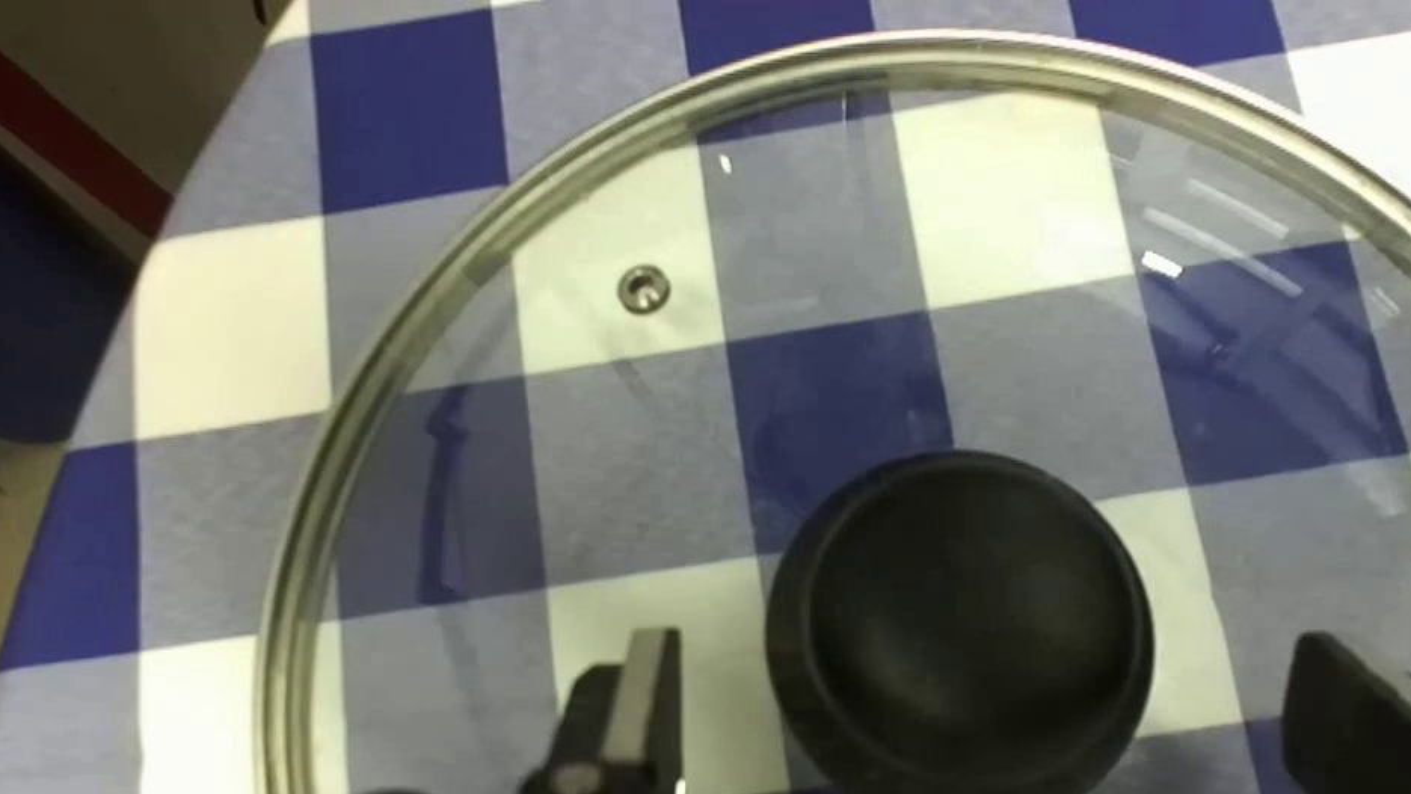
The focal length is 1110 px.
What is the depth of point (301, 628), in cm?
21.0
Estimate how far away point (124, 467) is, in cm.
22.3
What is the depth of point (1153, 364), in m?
0.210
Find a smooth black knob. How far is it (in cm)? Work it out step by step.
Location: (965, 627)
Edge pixels: (769, 664), (1151, 622)
Apparent size = √((1151 - 769)² + (664 - 622)²) = 384 px
Real size ≈ 5.4 cm
Depth = focal length · real size / apparent size = 1110 · 5.4 / 384 = 15.6 cm
